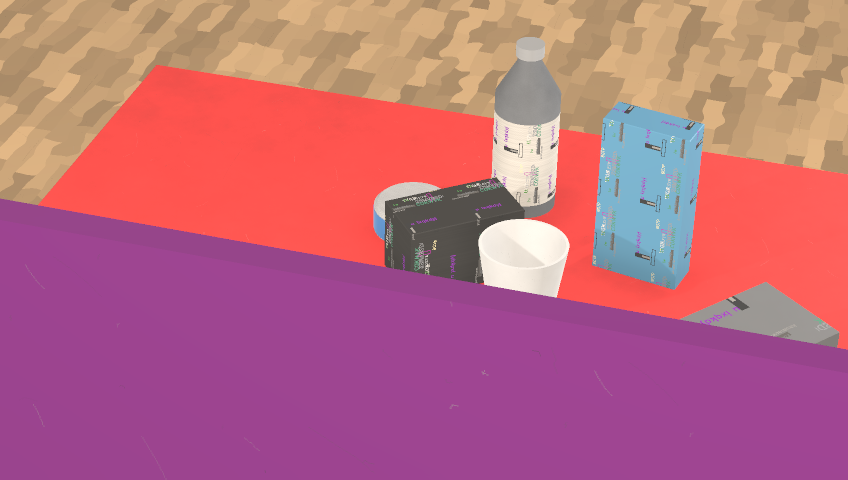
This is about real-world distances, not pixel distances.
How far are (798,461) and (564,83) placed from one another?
10.362 ft

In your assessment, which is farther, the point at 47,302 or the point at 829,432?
the point at 47,302

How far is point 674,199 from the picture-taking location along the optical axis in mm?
1972

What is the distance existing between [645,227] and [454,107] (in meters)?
2.081

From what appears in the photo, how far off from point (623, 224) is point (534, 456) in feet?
3.147

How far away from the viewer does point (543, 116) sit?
207.1 centimetres

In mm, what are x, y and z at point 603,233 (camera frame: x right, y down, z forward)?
(184, -7, 2035)

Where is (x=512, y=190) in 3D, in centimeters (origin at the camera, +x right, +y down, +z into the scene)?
(9.4, -5.3, 212.0)

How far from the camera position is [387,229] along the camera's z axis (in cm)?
202.5

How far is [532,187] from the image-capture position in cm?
211.6

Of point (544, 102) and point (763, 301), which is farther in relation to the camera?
point (544, 102)

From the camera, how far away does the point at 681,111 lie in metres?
4.066

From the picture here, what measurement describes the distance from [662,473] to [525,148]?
3.452 ft

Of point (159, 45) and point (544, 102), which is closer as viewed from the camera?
point (544, 102)

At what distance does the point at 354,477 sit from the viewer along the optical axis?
1.124 meters

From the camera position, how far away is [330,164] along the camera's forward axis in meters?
2.222

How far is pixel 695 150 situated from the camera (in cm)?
195.6
